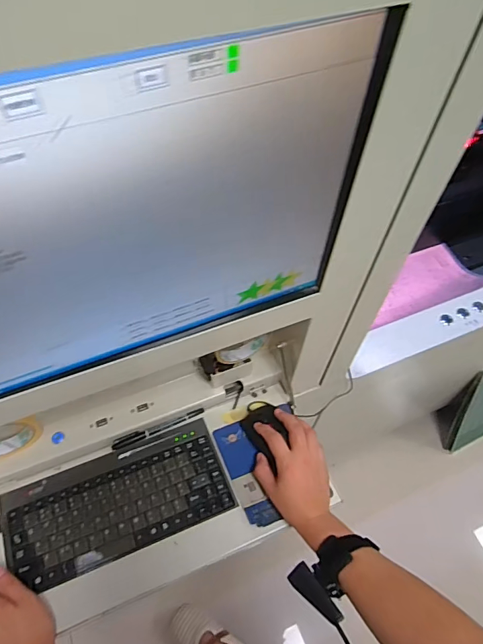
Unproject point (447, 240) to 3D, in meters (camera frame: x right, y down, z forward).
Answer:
(0.505, -0.195, 1.069)

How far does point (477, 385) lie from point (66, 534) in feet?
3.84

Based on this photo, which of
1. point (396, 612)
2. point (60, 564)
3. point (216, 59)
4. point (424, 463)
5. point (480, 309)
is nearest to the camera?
point (216, 59)

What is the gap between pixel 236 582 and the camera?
1.47 m

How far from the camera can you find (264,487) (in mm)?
563

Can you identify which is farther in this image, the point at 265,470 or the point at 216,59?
the point at 265,470

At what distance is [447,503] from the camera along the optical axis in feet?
4.98

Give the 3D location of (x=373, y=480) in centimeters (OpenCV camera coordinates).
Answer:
(51.1, 61.8, 161.1)

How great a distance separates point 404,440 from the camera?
1.59 metres

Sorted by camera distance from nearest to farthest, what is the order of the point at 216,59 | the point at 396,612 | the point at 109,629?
1. the point at 216,59
2. the point at 396,612
3. the point at 109,629

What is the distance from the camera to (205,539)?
54.3 cm

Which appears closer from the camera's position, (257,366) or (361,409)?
(257,366)

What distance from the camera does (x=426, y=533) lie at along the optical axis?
151.9 centimetres

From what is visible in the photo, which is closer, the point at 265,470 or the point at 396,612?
the point at 396,612

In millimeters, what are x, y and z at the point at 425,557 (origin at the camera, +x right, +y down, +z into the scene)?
(668, 859, 1499)

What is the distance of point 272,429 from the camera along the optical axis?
0.57 metres

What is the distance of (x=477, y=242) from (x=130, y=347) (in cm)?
95.7

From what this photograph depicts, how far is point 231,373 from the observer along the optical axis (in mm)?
650

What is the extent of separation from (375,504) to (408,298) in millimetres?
999

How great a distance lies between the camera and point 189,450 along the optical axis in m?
0.61

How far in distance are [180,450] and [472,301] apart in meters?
0.64

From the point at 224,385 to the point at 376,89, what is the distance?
0.45m

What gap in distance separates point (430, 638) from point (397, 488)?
1342 mm
